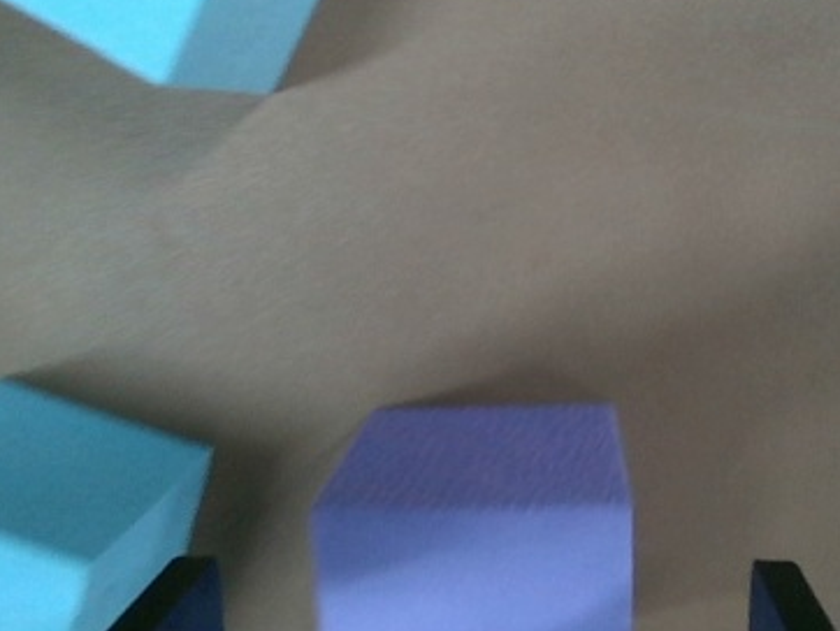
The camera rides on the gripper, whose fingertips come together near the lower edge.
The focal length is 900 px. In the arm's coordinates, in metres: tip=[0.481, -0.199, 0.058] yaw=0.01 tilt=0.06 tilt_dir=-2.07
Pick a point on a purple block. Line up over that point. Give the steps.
Purple block: at (469, 527)
Where the gripper would land: (486, 601)
Offset right in the image: about -0.003 m
Offset up in the image: about 0.014 m
Image right, in the arm's axes = (cos(yaw), sin(yaw)) = (cos(0.01), sin(0.01)) = (1.000, 0.010)
Image up, in the arm's axes = (-sin(yaw), cos(yaw)) = (-0.010, 1.000)
Move = offset right * image right + offset up * image up = -0.003 * (1.000, 0.010) + 0.014 * (-0.010, 1.000) = (-0.003, 0.014) m
New position = tip + move = (0.481, -0.199) + (-0.003, 0.014) = (0.478, -0.185) m
Distance to move = sqrt((-0.003)^2 + 0.014^2) = 0.014 m
Lined up to begin with (within 0.02 m)? 0.014 < 0.02, so yes
